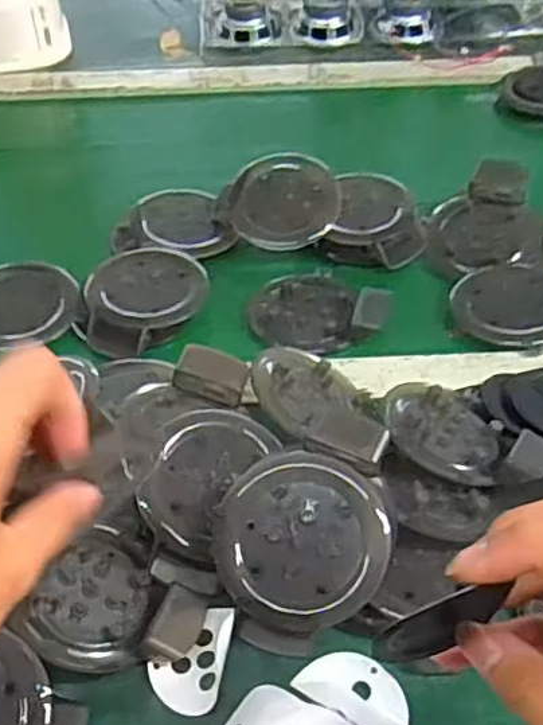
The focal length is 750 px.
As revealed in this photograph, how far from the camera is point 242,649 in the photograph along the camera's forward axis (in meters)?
0.379

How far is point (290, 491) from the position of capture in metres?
0.388

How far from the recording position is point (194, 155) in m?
0.981

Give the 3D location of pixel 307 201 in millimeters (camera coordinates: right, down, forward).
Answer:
(27, -120, 637)

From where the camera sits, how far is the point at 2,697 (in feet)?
1.088

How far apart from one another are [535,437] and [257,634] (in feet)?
0.687

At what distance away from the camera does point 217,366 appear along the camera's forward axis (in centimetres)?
47.7

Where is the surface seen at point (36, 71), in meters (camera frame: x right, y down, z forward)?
(-0.244, -0.287, 0.848)

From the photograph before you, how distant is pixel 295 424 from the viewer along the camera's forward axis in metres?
0.451

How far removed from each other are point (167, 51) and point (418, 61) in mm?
268

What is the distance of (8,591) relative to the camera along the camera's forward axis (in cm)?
23.9

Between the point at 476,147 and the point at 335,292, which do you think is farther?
the point at 476,147

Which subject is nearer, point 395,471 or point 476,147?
point 395,471

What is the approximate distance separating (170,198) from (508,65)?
0.410 metres

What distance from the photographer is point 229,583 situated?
1.245ft

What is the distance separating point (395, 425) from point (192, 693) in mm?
199

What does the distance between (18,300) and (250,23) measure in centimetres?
47.4

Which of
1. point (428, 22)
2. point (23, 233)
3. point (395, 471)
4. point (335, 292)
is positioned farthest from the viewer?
point (23, 233)

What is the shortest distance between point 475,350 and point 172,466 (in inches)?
10.20

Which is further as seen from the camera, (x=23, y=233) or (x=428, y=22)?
(x=23, y=233)

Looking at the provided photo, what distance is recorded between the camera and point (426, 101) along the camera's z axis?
944mm

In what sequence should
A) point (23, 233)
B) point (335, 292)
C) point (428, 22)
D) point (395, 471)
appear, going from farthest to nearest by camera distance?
point (23, 233) > point (428, 22) > point (335, 292) > point (395, 471)

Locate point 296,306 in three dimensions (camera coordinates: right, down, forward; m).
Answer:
(0.018, -0.036, 0.578)
